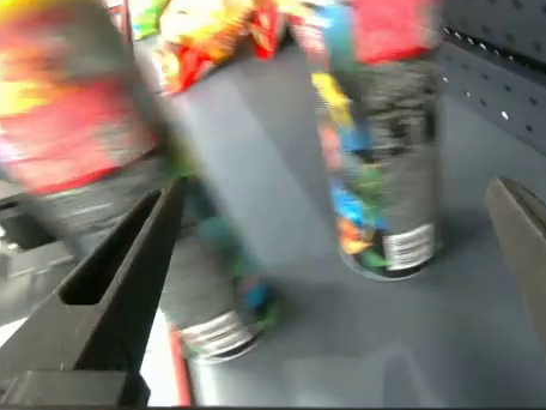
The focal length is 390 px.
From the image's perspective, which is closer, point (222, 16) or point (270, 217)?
point (270, 217)

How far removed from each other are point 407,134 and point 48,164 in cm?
13.7

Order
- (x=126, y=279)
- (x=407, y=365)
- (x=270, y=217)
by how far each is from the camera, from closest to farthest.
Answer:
(x=126, y=279), (x=407, y=365), (x=270, y=217)

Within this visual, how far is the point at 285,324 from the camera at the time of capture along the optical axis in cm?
24.7

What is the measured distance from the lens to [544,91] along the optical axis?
264 mm

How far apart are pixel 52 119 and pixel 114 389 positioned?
0.10 metres

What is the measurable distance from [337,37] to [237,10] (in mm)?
465

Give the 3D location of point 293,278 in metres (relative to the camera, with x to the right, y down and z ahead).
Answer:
(0.015, 0.050, 0.268)

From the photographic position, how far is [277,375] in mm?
226

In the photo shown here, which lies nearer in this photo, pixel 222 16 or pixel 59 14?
pixel 59 14

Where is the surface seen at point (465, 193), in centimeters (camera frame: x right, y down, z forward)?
(14.3, -0.8, 28.0)

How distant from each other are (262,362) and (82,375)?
183 mm

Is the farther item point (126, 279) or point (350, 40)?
point (350, 40)

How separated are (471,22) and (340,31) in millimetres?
253

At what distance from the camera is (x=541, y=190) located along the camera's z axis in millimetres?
266

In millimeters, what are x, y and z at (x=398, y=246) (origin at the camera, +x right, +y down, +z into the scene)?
(72, 24, 219)

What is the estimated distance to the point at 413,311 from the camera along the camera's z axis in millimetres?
228

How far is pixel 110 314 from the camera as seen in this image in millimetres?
81

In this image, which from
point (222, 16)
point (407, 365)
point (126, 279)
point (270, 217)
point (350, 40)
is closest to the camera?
point (126, 279)

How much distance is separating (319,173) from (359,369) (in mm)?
166

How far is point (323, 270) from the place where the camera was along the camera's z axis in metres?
0.27

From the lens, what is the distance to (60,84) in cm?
12.2

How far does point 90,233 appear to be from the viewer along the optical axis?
6.15 inches
